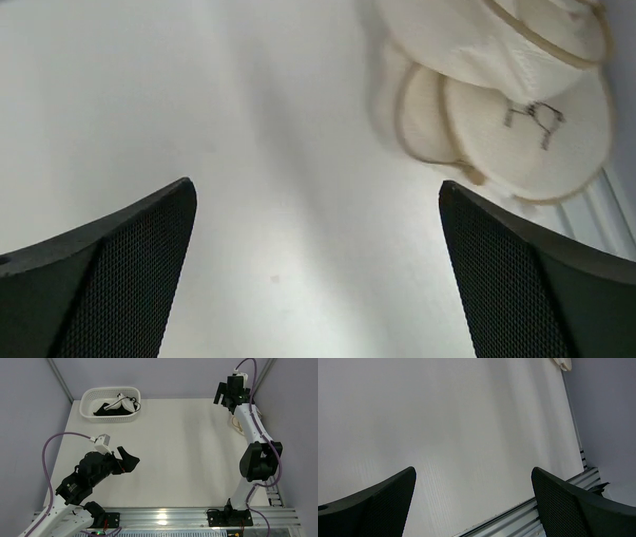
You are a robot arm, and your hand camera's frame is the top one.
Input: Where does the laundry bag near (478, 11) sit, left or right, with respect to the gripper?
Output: Right.
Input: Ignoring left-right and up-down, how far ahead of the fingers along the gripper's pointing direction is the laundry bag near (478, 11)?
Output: 0.194 m.
